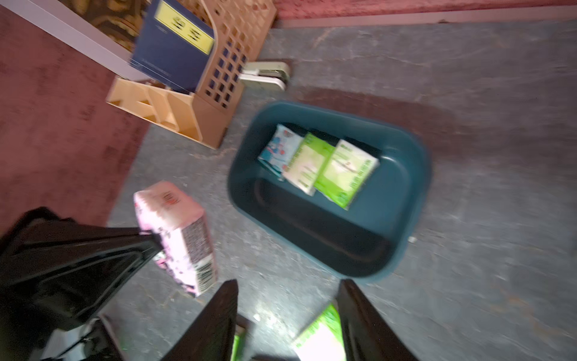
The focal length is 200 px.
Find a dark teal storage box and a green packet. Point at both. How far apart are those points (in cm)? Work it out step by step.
Dark teal storage box: pixel (355, 241), depth ≈ 26.6 cm
Green packet: pixel (351, 164), depth ≈ 26.4 cm
Gap across the image ≈ 9.4 cm
Depth gap = 26.6 − 26.4 = 0.2 cm
Total distance = √(gap across the image² + depth gap²) = √(9.4² + 0.2²) = 9.4 cm
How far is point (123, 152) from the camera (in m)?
0.592
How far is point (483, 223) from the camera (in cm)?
21.8
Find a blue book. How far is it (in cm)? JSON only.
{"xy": [175, 40], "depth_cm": 36.9}
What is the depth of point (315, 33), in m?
0.380
